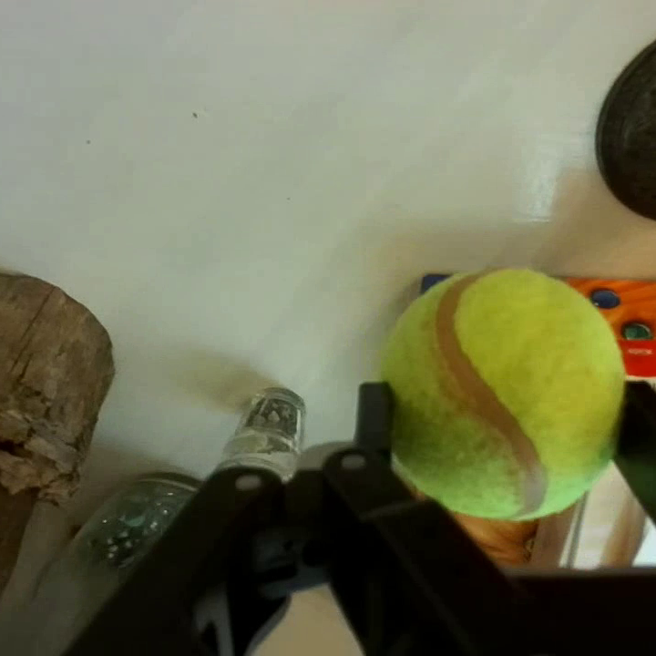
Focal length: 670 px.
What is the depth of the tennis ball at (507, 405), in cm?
15.7
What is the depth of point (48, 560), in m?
0.51
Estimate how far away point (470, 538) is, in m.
0.10
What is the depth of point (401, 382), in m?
0.15
